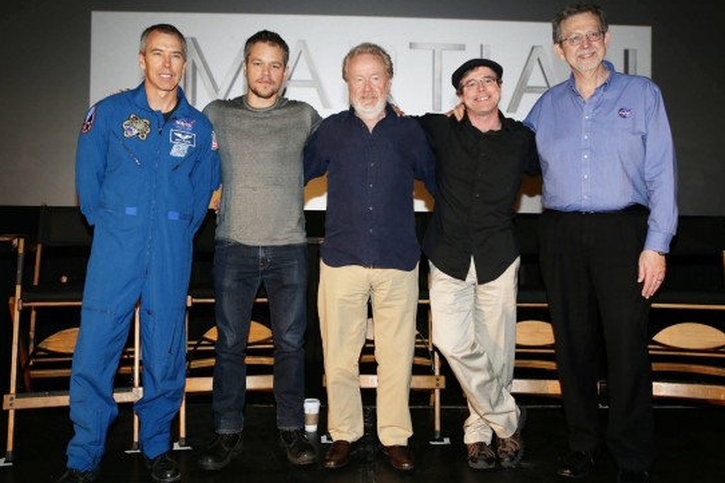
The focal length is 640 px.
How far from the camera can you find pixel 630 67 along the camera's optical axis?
4.62 meters

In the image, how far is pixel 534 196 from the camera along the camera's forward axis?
4642 millimetres

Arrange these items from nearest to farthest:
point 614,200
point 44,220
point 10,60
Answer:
point 614,200
point 44,220
point 10,60

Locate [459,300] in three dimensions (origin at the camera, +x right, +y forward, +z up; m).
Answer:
(0.43, 2.85, -0.26)

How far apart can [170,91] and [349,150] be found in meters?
0.82

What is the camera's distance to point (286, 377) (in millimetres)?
2978

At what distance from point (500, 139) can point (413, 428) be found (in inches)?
66.4

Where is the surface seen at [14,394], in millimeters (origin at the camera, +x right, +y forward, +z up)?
(-1672, 3090, -732)

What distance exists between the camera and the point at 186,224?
9.20 ft

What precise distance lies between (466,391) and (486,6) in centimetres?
298

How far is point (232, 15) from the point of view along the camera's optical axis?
4549 millimetres

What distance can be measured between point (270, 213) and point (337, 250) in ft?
1.16

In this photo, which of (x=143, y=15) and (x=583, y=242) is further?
(x=143, y=15)

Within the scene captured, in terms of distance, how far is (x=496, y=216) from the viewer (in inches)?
112

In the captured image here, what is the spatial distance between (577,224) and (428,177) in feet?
2.31

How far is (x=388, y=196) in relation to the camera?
285cm

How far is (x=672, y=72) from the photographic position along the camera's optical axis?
4.66 meters

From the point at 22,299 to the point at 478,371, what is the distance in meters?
2.24

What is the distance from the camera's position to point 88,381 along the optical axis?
2658 millimetres

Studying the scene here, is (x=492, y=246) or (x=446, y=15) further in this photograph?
(x=446, y=15)

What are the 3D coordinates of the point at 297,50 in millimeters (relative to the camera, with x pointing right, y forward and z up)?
(-463, 4567, 1366)

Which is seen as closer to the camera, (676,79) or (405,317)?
(405,317)

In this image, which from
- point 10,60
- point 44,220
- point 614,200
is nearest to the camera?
point 614,200
